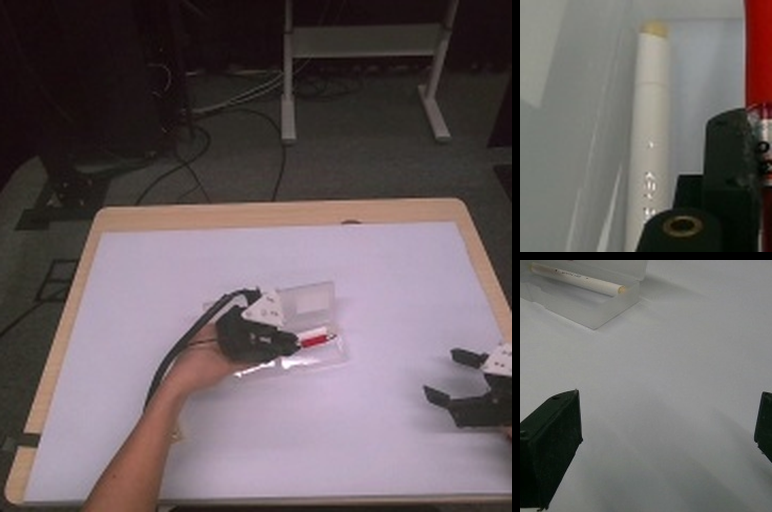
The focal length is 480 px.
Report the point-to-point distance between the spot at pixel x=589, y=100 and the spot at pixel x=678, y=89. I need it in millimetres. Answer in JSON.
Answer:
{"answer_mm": 33}
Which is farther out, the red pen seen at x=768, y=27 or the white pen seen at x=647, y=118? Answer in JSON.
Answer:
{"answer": "white pen"}
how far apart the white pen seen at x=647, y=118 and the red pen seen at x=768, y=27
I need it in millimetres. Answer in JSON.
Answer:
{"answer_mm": 75}
